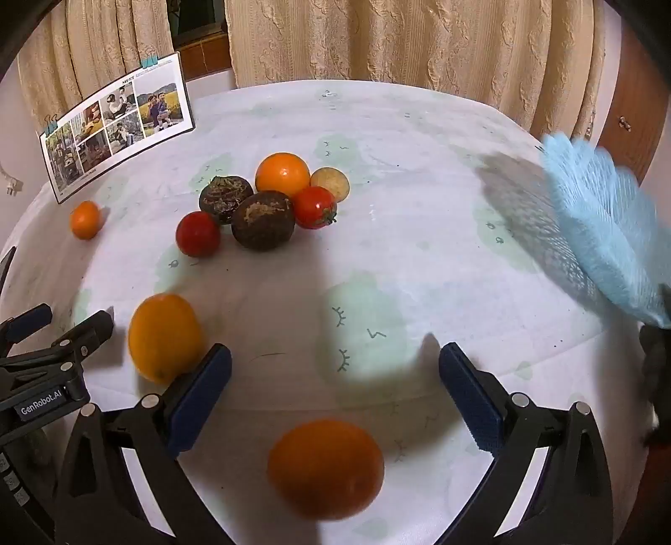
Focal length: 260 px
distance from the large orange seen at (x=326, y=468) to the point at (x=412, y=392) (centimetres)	5.6
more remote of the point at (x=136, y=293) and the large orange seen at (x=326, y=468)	point at (x=136, y=293)
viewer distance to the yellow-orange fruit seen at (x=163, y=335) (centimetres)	9.0
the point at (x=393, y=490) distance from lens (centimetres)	7.5
